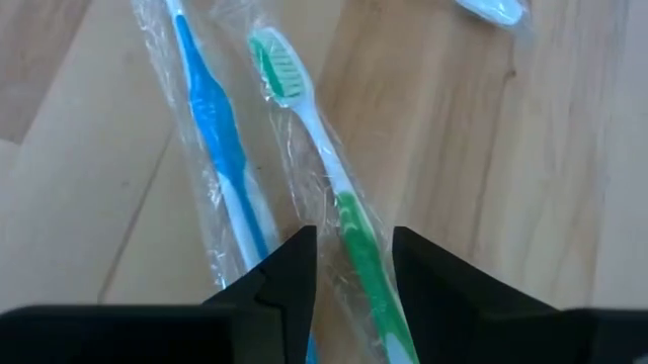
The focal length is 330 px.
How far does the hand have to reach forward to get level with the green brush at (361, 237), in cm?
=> 1.1cm.
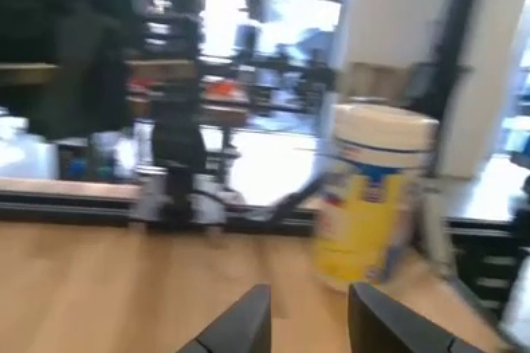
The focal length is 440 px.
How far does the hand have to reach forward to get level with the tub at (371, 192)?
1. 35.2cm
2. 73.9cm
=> 1
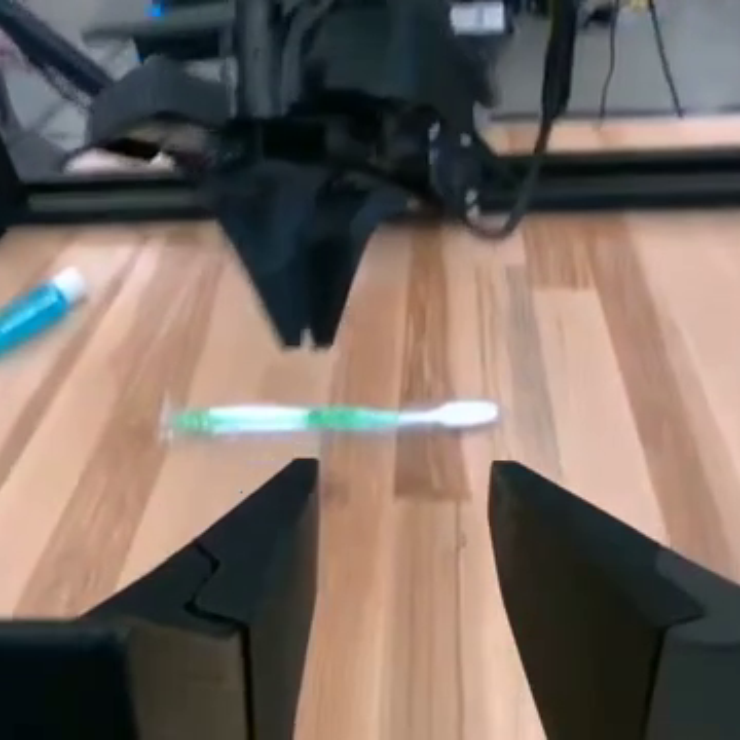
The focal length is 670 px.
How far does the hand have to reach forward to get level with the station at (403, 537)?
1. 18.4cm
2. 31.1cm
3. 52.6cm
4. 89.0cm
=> 1
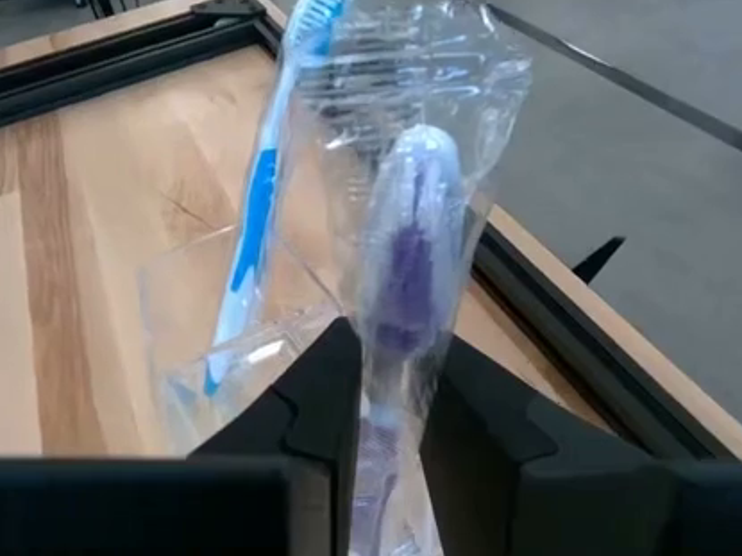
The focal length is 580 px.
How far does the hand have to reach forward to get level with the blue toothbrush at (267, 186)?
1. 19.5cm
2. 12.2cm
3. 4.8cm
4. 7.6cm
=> 2
